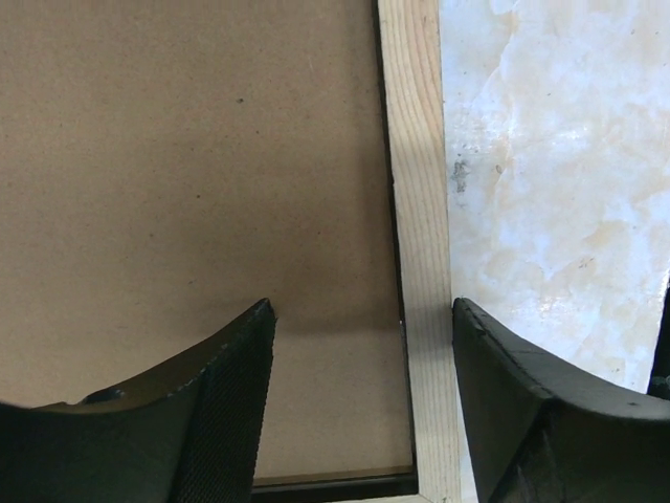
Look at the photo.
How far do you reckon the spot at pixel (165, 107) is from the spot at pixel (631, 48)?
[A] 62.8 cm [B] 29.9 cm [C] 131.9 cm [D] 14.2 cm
D
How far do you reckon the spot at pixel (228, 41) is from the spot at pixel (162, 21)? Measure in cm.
1.9 cm
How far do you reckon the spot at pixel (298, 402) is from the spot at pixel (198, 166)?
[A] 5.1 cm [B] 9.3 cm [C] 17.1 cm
B
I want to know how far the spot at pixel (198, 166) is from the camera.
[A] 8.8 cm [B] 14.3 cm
B
